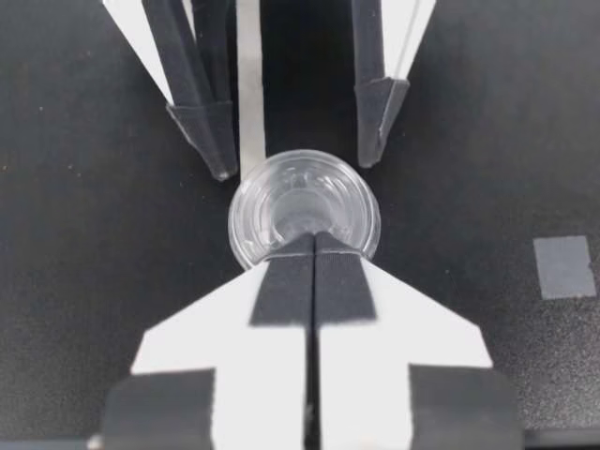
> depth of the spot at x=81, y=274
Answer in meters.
0.203
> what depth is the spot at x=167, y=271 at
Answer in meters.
0.202
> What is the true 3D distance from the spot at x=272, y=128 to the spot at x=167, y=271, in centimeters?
6.2
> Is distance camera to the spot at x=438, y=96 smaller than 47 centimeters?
yep
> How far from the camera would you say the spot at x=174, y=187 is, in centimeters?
21.0
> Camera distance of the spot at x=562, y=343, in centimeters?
19.0
